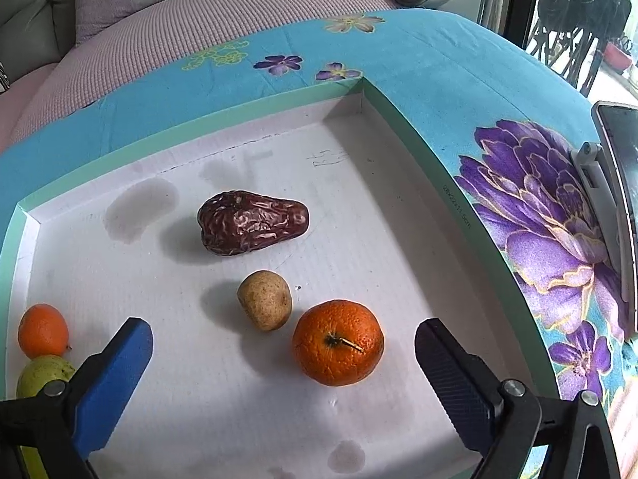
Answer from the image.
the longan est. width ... 0.022 m
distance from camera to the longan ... 0.132 m
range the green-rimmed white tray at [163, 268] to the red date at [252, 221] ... 0.066 m
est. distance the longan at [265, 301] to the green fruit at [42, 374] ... 0.122 m
